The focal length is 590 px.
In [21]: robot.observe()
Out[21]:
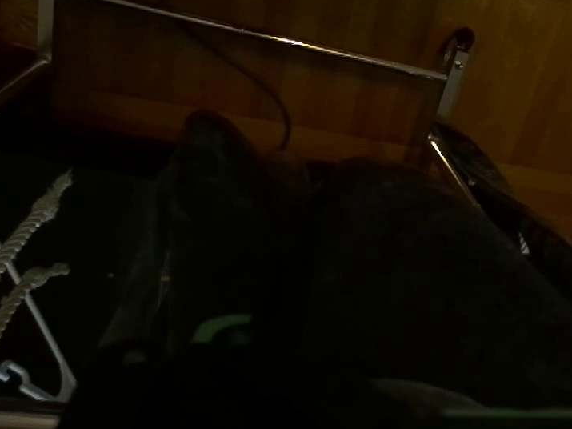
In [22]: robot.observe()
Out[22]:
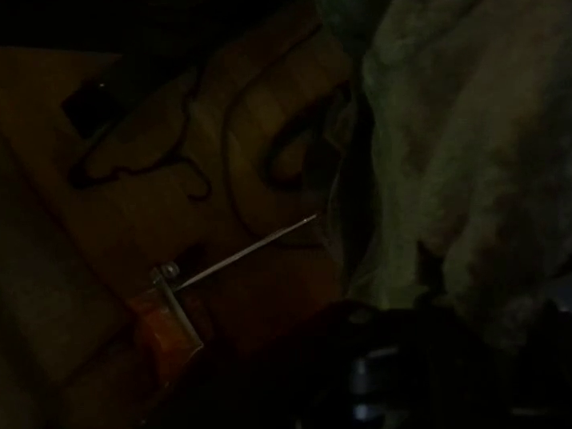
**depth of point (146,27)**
About 0.772 m

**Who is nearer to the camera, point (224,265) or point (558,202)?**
Point (558,202)

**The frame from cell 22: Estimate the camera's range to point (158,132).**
About 1.198 m

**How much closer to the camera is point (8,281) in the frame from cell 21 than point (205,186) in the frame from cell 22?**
0.592 m

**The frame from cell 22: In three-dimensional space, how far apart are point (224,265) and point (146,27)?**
About 0.554 m

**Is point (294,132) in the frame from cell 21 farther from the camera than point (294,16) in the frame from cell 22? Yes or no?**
Yes

